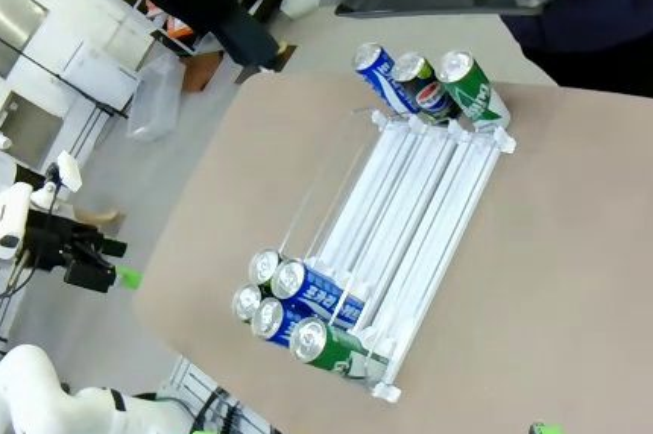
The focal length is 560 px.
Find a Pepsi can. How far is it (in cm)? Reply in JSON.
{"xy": [372, 62], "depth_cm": 75.1}
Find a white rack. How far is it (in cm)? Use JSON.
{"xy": [384, 242], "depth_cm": 77.5}
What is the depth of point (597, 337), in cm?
57.4
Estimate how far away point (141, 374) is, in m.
2.51
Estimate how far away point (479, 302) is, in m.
0.67
